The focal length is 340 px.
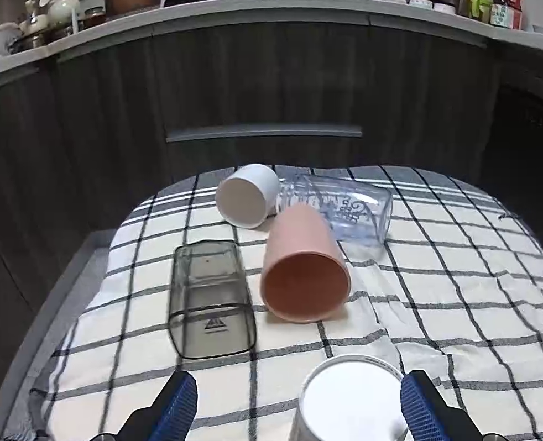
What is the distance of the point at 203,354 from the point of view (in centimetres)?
25.8

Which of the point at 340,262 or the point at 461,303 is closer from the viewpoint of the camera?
the point at 340,262

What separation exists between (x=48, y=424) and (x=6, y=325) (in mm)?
749

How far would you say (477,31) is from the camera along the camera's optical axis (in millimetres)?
740

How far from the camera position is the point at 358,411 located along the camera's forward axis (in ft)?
0.402

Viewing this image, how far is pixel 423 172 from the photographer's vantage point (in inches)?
22.15

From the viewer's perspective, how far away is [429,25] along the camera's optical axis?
77.5 cm

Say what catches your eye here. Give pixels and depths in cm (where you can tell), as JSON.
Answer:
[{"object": "clear printed cup", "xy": [347, 210]}, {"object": "smoky square cup", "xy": [208, 299], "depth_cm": 31.1}, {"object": "pink cup", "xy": [302, 272], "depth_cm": 30.4}, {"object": "white cup", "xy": [246, 194], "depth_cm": 39.6}, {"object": "cluttered counter", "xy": [275, 1], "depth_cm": 76.9}, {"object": "checked cloth", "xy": [495, 331], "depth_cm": 25.7}]

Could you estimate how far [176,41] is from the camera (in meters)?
0.852

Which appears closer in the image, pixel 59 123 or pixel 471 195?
pixel 471 195

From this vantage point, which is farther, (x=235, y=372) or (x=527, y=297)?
(x=527, y=297)

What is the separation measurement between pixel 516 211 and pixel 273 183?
749mm

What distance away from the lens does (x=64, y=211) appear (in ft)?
3.385

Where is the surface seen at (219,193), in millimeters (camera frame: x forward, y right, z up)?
(409, -63, 34)

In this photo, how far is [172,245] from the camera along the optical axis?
396 mm

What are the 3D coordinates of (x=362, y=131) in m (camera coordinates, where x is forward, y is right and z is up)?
(0.975, 0.265, 0.276)

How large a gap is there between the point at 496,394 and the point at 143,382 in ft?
0.947

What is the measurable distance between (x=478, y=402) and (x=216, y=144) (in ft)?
3.153
